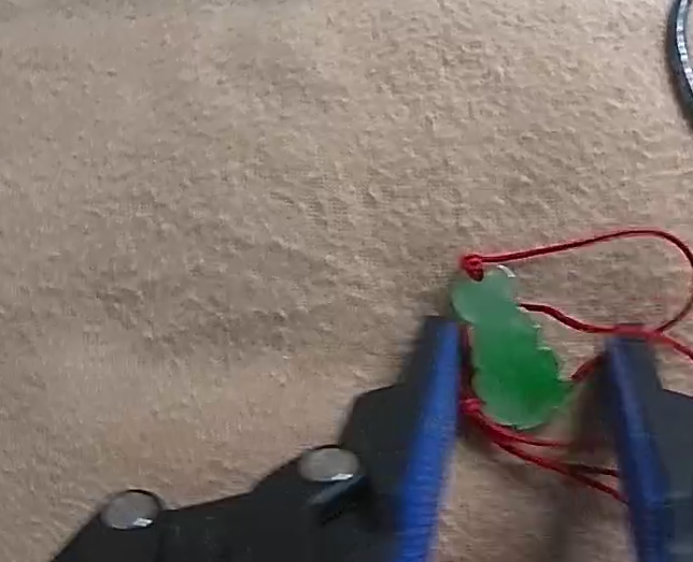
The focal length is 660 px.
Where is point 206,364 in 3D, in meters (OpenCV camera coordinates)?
(-0.027, 0.016, 0.125)

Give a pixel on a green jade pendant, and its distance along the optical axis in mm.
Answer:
[515, 364], 116 mm

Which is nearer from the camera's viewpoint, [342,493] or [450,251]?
[342,493]

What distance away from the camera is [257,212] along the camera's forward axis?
127 mm

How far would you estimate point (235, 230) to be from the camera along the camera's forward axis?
0.417 feet

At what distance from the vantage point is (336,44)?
130mm

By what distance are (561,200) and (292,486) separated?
0.074 metres

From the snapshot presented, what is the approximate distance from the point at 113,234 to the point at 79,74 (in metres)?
0.038

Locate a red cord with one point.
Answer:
(648, 231)

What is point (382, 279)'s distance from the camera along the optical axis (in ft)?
0.403

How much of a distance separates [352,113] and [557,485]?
8.1 centimetres

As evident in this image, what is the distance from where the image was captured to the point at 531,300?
4.69 inches

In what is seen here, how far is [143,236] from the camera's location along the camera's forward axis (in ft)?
0.424

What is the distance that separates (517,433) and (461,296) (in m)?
0.027

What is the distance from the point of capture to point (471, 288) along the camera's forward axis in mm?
119

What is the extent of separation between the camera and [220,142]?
13.0cm

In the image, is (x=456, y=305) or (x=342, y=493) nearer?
(x=342, y=493)

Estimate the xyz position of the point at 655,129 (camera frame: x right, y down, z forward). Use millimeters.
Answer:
(62, -30, 121)
